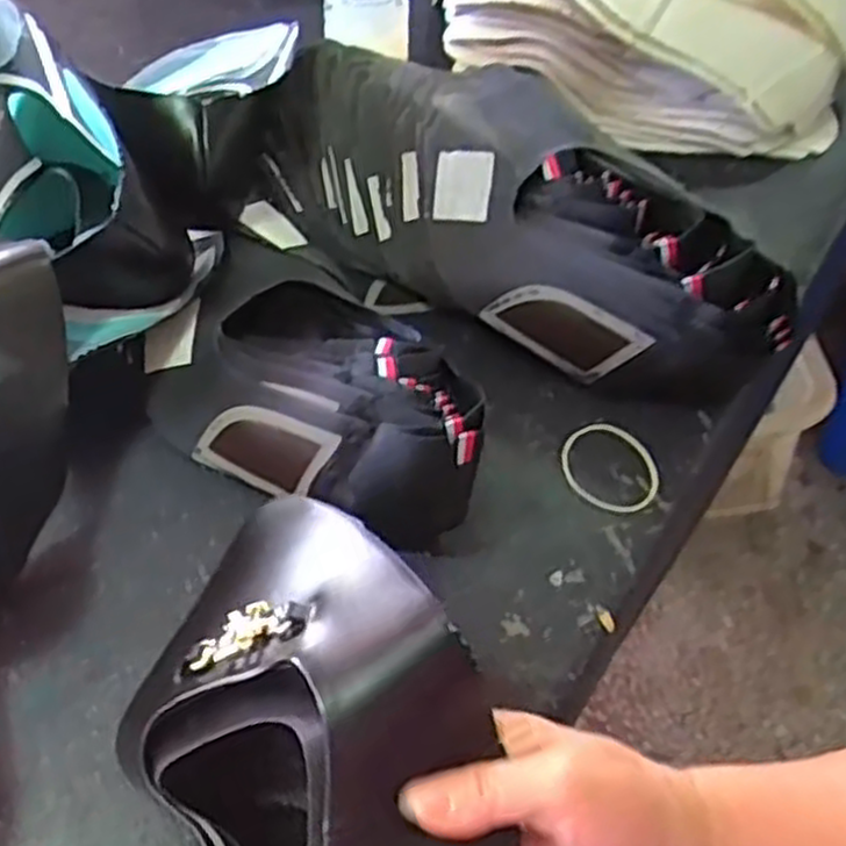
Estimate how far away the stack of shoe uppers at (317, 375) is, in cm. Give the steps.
Opposite edges: (194, 334), (476, 476)
True size ≈ 16.2 cm
Size in pixels = √((476 − 194)² + (476 − 334)²) = 316 px
Focal length ≈ 900 px
Depth = focal length × true size / size in pixels = 900 × 16.2 / 316 = 46.1 cm
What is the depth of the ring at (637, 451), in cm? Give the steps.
Opposite edges: (560, 468), (657, 468)
True size ≈ 5.0 cm
Size in pixels = 657 − 560 = 97 px
Depth = focal length × true size / size in pixels = 900 × 5.0 / 97 = 46.4 cm
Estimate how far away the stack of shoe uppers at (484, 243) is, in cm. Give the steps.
Opposite edges: (266, 89), (792, 333)
True size ≈ 34.2 cm
Size in pixels = √((792 − 266)² + (333 − 89)²) = 580 px
Depth = focal length × true size / size in pixels = 900 × 34.2 / 580 = 53.1 cm
